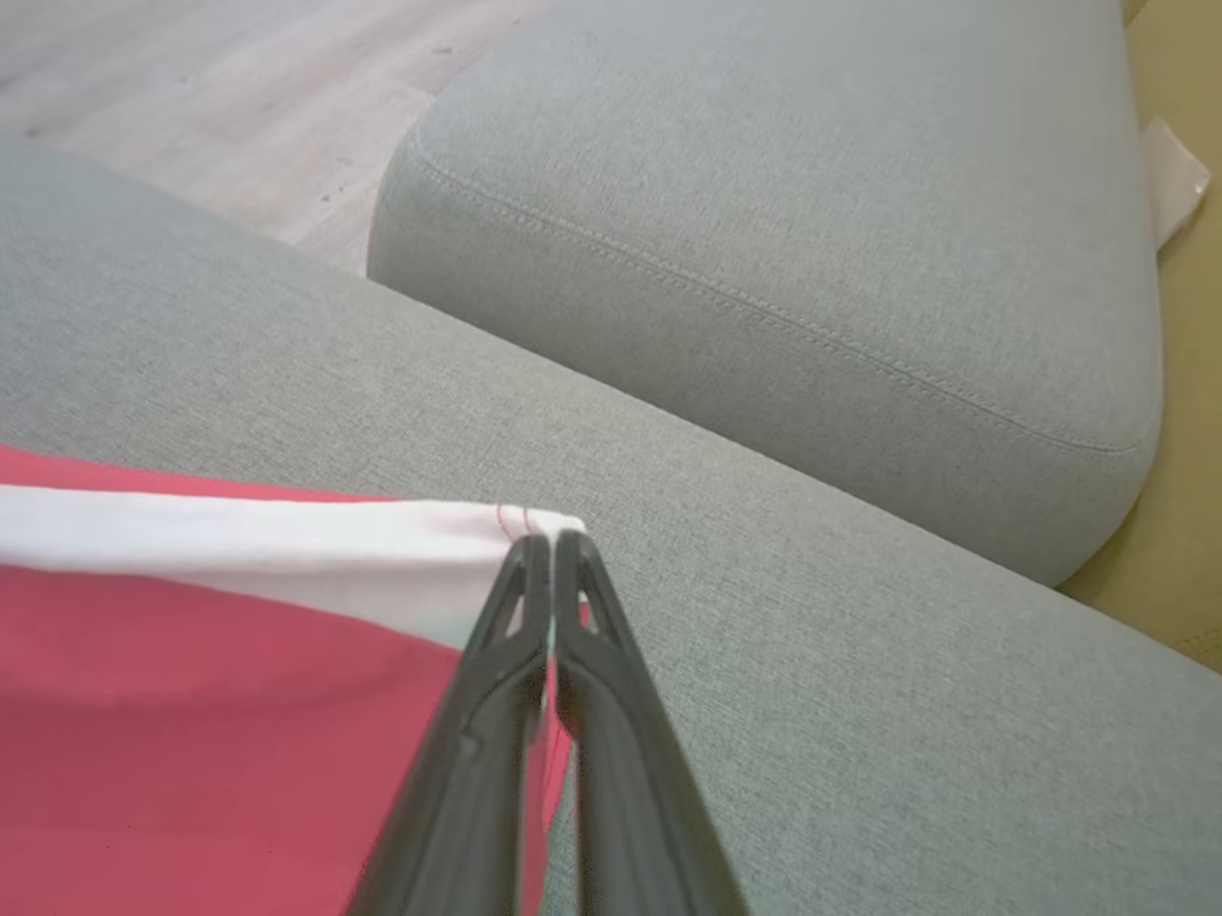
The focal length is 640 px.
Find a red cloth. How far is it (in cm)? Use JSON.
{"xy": [178, 769], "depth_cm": 17.2}
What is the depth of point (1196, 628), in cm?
35.7
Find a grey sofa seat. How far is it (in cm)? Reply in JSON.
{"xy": [769, 195], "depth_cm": 41.4}
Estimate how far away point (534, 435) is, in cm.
27.1
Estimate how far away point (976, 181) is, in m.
0.445
